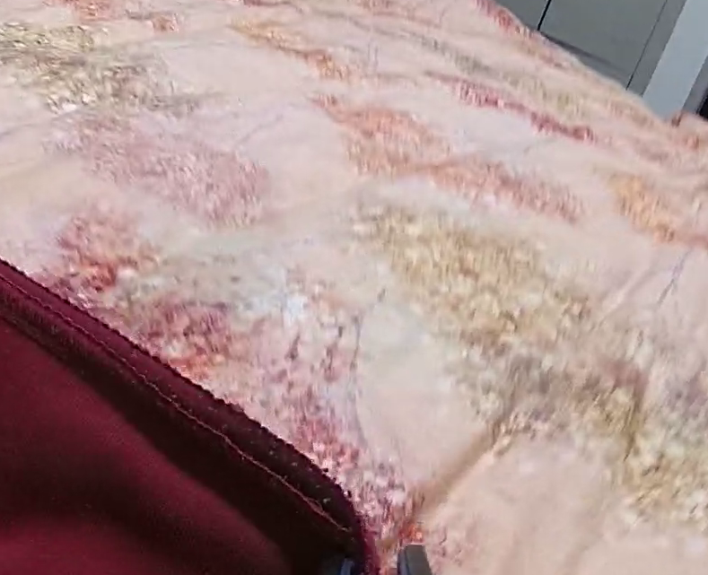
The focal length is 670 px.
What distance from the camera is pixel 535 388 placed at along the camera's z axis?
32.7cm

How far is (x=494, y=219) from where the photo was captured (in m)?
0.48

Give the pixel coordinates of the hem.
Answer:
(52, 309)

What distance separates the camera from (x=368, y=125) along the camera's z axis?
1.989 ft

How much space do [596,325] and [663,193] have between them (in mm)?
362

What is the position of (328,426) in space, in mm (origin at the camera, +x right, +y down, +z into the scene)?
(-10, 57, 269)

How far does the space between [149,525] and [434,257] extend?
11.18 inches

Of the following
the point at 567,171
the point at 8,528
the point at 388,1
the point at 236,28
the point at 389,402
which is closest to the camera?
the point at 8,528

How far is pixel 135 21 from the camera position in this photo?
751mm

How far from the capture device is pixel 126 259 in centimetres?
34.6

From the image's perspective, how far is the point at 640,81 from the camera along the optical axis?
7.985ft

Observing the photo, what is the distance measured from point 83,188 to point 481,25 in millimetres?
1158

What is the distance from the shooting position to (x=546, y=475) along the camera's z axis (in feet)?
0.91

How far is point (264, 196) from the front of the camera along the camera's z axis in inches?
17.07

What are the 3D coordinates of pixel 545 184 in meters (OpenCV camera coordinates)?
(0.172, -0.098, 0.587)

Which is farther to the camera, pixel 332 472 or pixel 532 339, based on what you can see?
pixel 532 339

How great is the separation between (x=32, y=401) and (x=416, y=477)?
0.15 metres

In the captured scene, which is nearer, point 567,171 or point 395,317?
point 395,317
